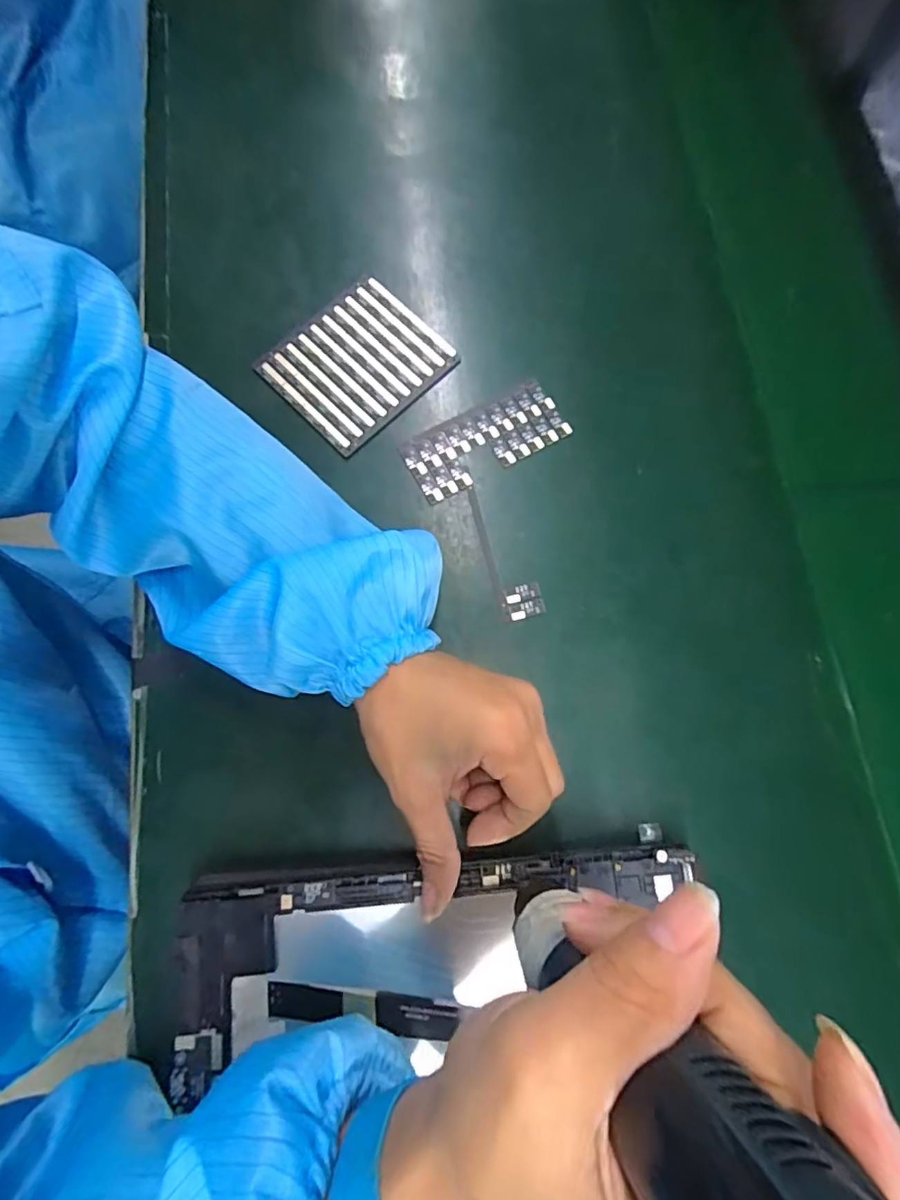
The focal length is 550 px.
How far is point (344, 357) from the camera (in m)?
0.346
